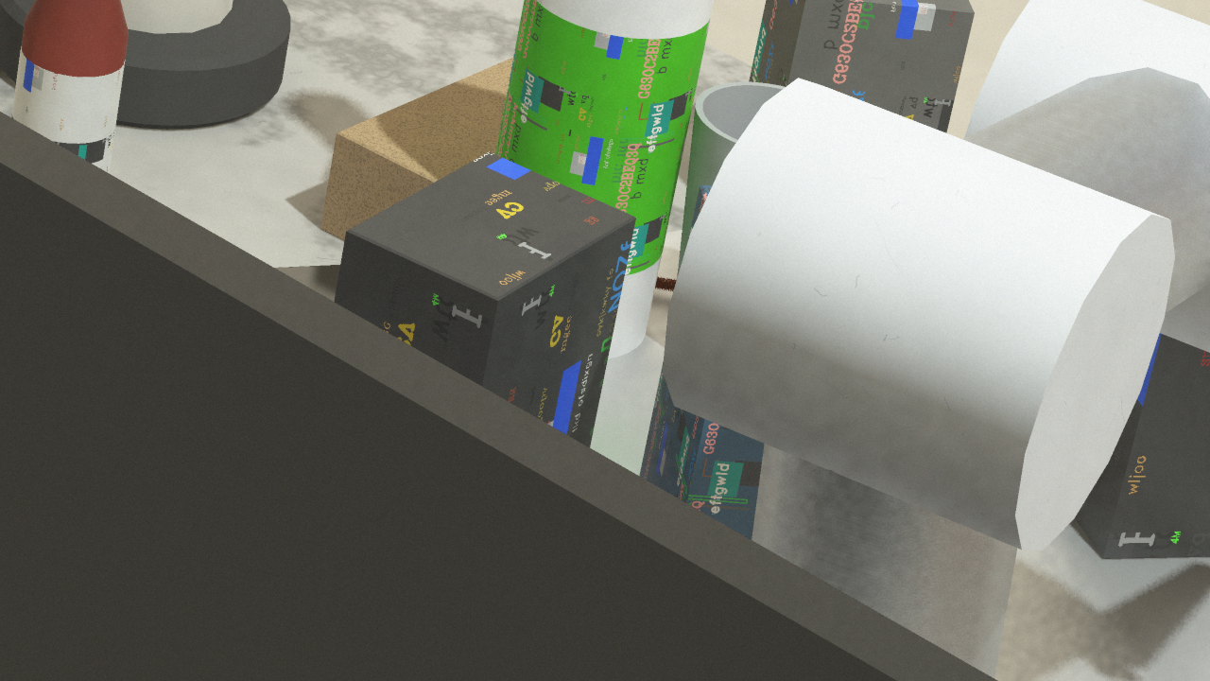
[INFO] direct distance point (638, 62)–point (947, 26) (meters): 0.20
[INFO] measured depth of point (918, 229) (meters): 1.35
[INFO] point (77, 92) camera distance (meters): 2.08
